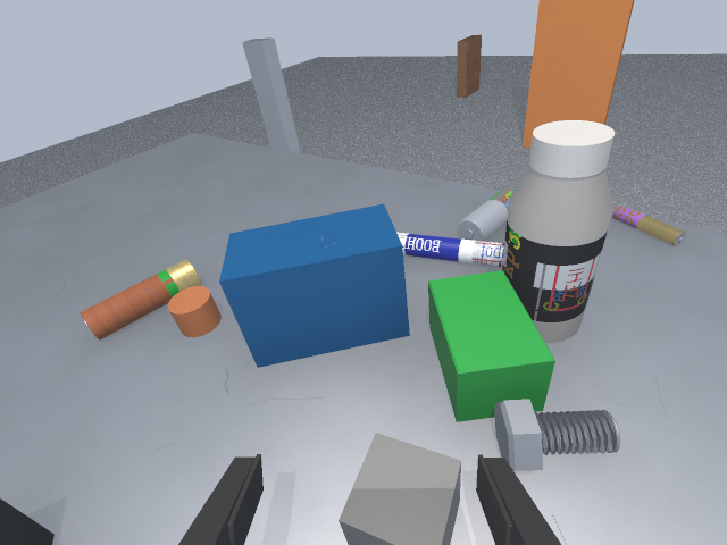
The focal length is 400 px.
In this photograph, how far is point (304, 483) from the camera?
0.542 ft

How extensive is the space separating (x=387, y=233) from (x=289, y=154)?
0.326 meters

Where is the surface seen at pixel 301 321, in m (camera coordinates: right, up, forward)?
(-0.032, -0.025, 0.204)

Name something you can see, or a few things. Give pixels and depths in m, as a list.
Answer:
- block (486, 344): 0.165 m
- bolt (556, 430): 0.151 m
- battery (139, 300): 0.255 m
- marker (452, 249): 0.262 m
- cylinder (194, 311): 0.234 m
- bottle (559, 224): 0.165 m

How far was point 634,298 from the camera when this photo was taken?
0.224m

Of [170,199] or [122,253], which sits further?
[170,199]

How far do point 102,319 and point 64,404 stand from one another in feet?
0.170

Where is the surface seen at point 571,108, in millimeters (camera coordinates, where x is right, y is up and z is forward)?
(1032, 813, 1967)

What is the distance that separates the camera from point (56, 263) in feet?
1.116

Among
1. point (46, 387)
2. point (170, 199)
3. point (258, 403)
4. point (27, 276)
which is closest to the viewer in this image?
point (258, 403)

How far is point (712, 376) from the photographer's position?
0.180 m

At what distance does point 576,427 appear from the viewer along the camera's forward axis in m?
0.150

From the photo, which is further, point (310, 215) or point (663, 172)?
point (663, 172)

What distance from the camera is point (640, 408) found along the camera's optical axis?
0.565ft

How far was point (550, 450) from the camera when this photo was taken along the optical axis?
0.498 feet

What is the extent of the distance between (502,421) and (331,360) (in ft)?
0.312

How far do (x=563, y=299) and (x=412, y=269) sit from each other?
104 mm

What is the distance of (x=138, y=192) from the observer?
44.7cm
